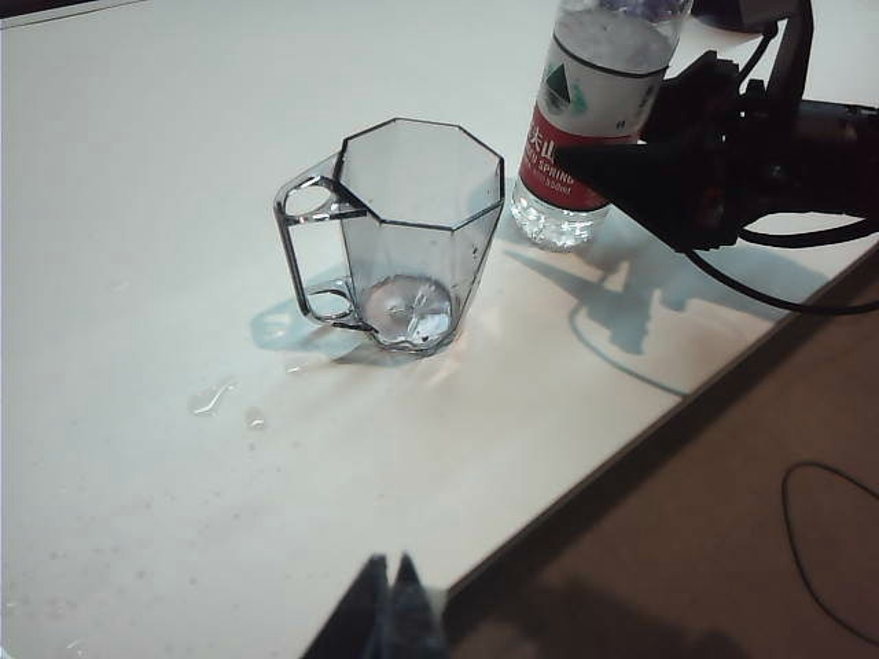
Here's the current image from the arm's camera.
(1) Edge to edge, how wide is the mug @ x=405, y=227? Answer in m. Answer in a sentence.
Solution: It's about 0.101 metres across.
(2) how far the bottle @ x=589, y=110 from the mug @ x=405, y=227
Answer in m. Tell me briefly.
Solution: Just about 0.132 metres.
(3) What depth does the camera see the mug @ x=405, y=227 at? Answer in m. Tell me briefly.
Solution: Approximately 0.262 metres.
